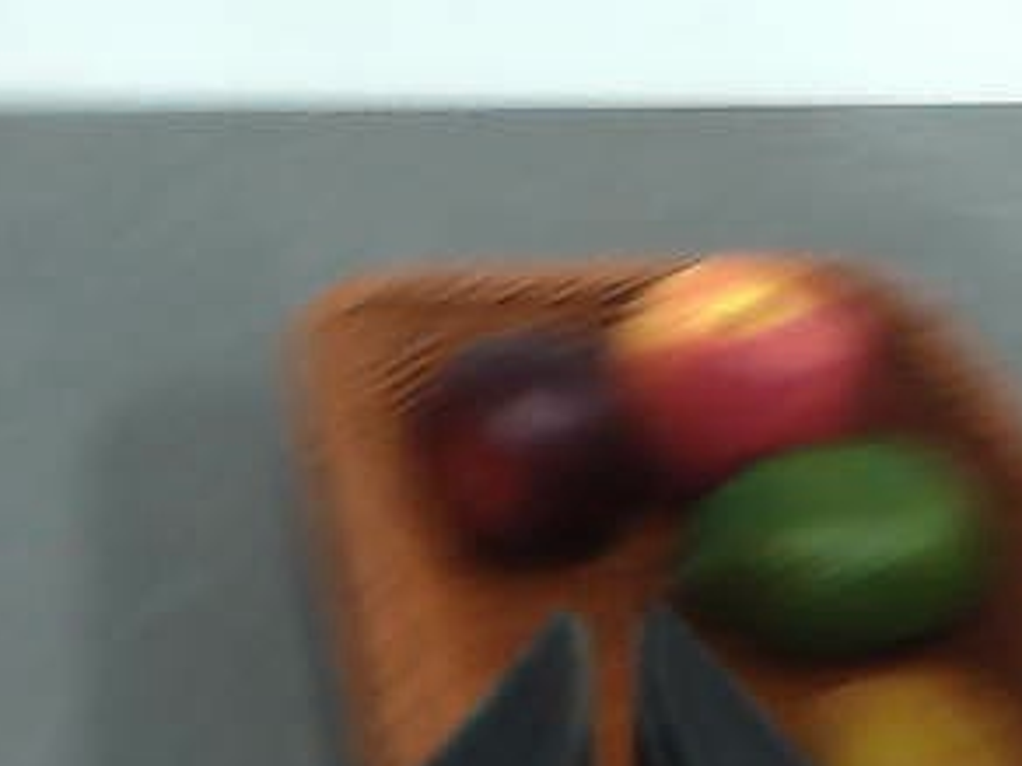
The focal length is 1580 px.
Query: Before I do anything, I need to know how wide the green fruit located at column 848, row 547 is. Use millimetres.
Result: approximately 53 millimeters
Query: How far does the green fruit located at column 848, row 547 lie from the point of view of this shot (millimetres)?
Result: approximately 392 millimeters
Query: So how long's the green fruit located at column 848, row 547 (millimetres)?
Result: approximately 76 millimeters
